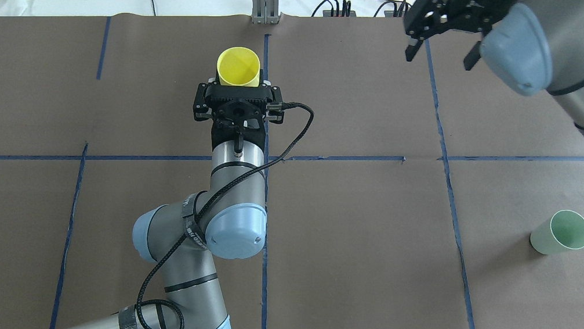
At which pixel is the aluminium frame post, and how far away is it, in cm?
(265, 11), 99.3 cm
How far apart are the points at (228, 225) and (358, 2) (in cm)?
98.8
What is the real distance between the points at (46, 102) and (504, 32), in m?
0.94
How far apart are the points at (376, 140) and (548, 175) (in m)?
0.38
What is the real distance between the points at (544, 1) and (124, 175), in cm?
78.2
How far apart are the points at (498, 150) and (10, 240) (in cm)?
105.6
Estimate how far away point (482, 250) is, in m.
0.83
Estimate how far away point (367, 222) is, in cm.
84.9
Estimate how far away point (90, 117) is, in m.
0.93
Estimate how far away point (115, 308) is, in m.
0.78
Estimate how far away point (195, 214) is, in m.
0.52
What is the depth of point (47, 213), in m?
0.85
